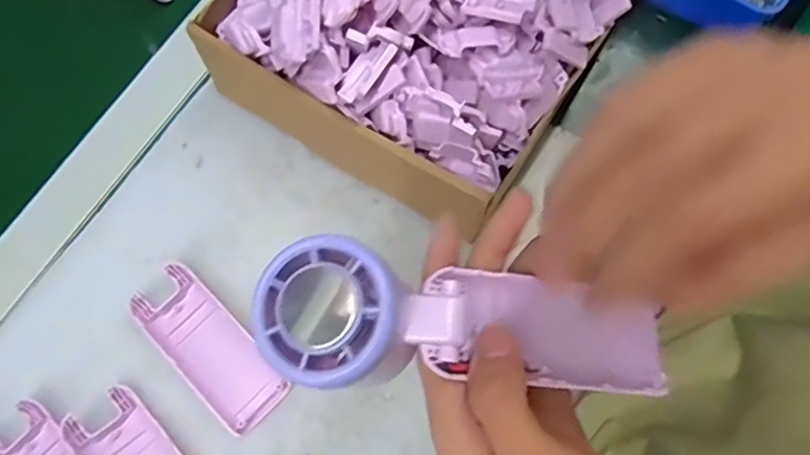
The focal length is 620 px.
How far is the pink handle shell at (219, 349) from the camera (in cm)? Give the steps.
Endpoints: (164, 266), (280, 403)
Real size: about 10.5 cm
Apparent size = sqrt((280 - 164)^2 + (403 - 266)^2) = 180 px
Depth = focal length * real size / apparent size = 620 * 10.5 / 180 = 36.2 cm
